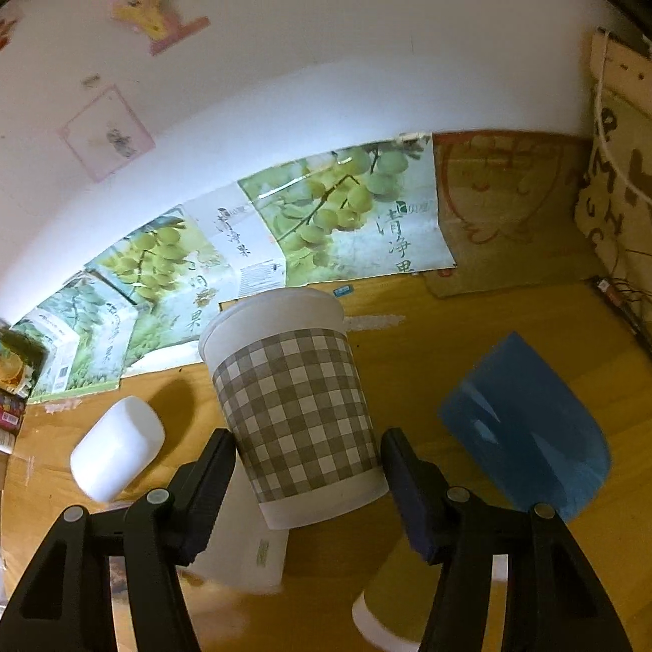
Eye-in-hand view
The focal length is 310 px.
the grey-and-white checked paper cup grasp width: 0.054 metres
